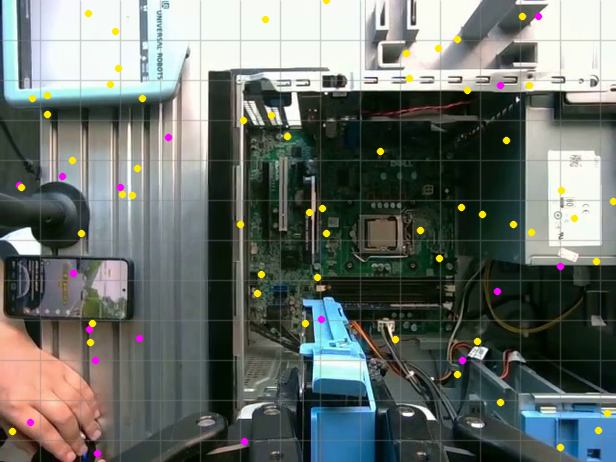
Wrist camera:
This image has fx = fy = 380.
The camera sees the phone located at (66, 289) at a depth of 47 centimetres.
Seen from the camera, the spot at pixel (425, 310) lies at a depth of 45 centimetres.
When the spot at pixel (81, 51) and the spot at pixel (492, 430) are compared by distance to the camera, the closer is the spot at pixel (492, 430).
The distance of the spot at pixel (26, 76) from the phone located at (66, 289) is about 26 centimetres.
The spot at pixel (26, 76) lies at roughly 45 centimetres from the camera.
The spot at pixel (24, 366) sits 45 centimetres from the camera.
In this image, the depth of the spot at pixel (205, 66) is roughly 47 centimetres.
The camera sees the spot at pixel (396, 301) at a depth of 45 centimetres.
